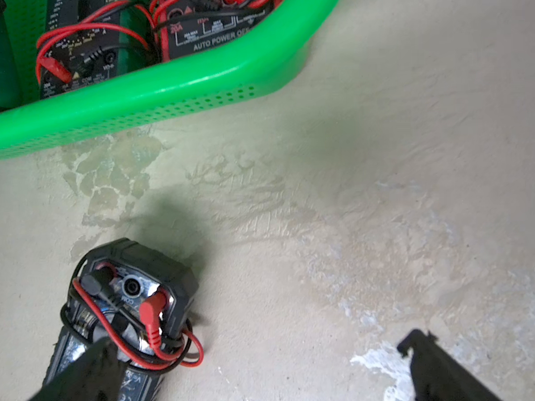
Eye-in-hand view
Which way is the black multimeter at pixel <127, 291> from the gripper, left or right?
left
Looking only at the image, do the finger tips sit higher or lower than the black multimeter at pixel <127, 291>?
lower
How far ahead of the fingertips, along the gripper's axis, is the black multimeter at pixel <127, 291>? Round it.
3 inches
